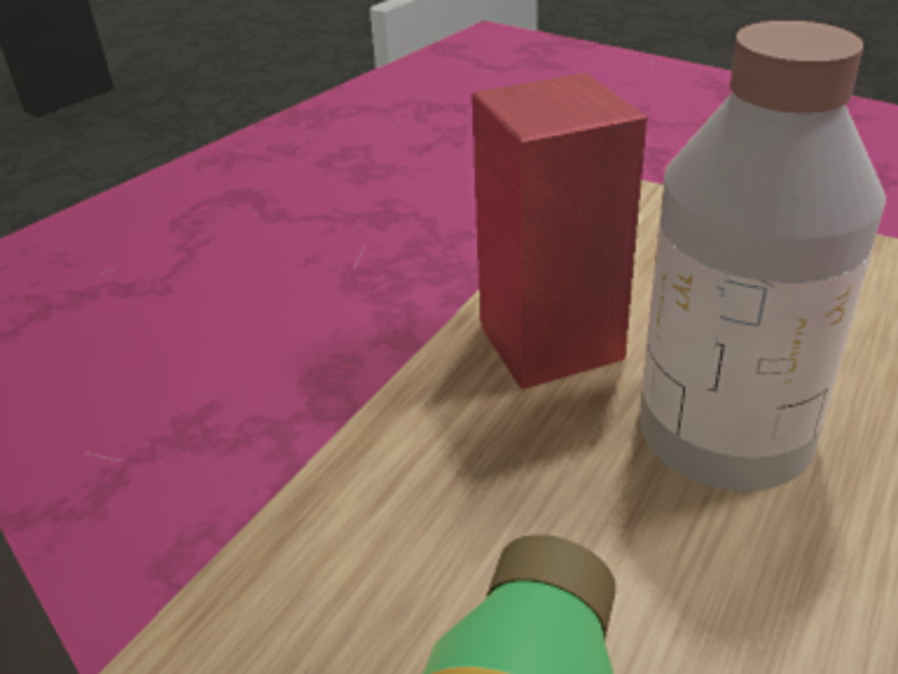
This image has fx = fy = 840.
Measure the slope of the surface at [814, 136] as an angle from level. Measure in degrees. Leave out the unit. 58
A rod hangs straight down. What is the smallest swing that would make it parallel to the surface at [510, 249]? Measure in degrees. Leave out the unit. 0
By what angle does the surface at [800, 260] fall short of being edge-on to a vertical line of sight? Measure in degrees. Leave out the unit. 0
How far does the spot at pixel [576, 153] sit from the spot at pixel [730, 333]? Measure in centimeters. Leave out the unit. 7
